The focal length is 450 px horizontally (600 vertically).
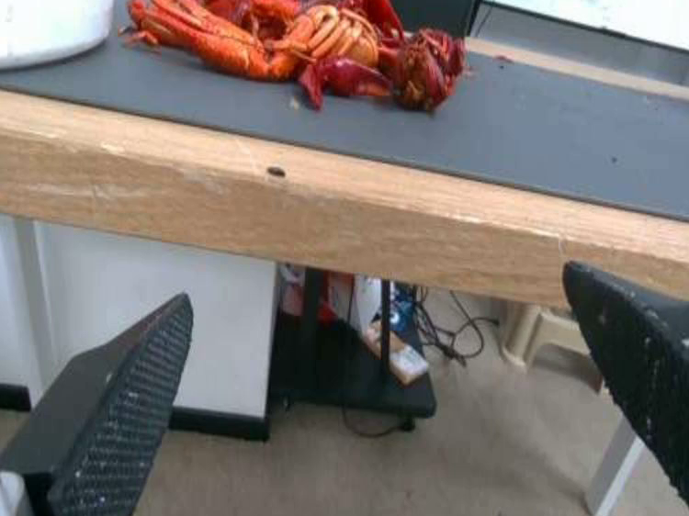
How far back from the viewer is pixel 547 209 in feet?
0.536

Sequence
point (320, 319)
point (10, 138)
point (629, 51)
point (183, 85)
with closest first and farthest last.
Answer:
point (10, 138), point (183, 85), point (320, 319), point (629, 51)

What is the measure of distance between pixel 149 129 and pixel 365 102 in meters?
0.112

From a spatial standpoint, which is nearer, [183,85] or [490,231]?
[490,231]

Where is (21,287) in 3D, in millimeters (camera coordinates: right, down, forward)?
(-609, 42, 811)

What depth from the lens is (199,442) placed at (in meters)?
1.036

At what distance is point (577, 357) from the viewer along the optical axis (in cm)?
157.4

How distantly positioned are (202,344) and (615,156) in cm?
88.3

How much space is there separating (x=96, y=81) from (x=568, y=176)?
0.199 m

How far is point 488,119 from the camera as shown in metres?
0.251

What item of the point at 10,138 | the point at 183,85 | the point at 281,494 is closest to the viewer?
the point at 10,138

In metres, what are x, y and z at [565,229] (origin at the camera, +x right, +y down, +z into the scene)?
(0.074, -0.007, 0.151)

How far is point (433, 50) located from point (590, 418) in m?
1.351

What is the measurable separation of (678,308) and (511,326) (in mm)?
1520

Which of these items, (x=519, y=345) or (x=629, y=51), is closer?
(x=519, y=345)

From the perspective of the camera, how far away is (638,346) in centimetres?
9.0

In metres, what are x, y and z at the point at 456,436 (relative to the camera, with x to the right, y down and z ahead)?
(0.295, 0.360, 1.198)

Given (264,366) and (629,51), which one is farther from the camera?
(629,51)

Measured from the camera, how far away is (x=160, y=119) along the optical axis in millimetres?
159

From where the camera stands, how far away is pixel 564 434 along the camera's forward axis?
1.279 m

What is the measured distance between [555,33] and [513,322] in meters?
1.933

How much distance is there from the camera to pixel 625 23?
2562 mm

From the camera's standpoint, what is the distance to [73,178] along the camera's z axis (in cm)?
13.4
